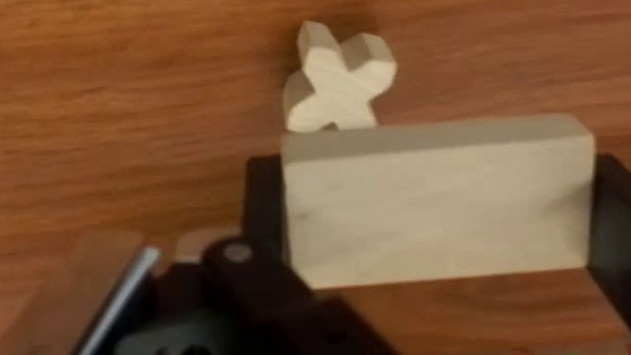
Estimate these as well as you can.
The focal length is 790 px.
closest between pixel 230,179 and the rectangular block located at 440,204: the rectangular block located at 440,204
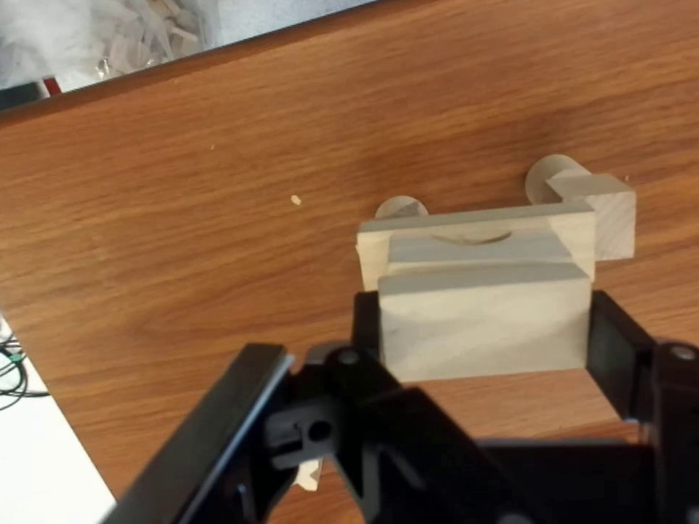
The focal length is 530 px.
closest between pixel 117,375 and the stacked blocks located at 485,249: the stacked blocks located at 485,249
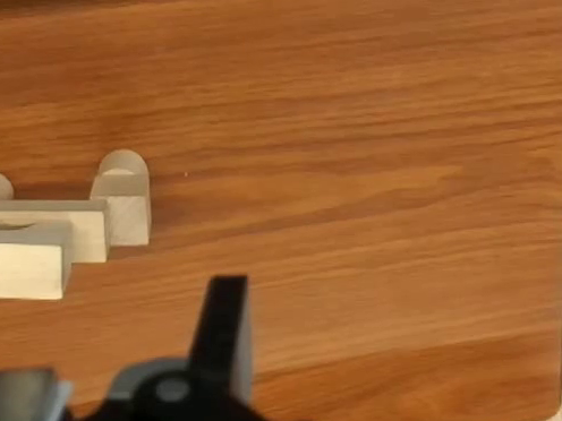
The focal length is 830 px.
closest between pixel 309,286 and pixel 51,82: pixel 51,82
